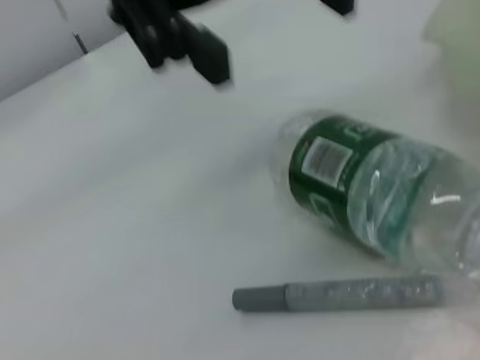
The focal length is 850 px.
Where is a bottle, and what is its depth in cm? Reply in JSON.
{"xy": [394, 192], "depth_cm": 41.5}
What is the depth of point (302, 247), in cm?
49.1
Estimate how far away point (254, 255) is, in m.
0.503
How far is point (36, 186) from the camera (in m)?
0.692
